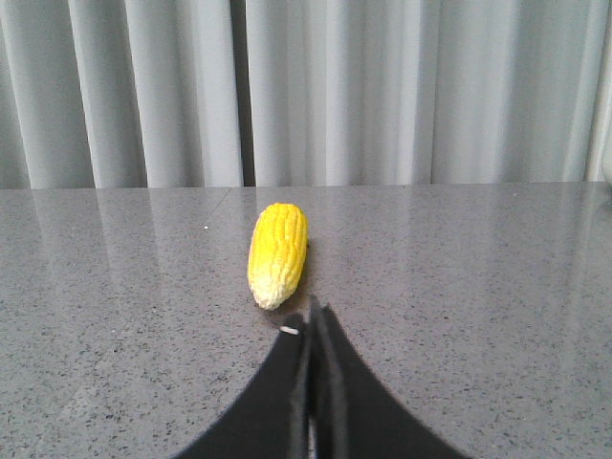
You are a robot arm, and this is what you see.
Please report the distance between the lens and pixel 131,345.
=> 0.324 m
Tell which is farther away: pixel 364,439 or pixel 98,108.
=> pixel 98,108
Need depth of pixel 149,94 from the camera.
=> 0.722 m
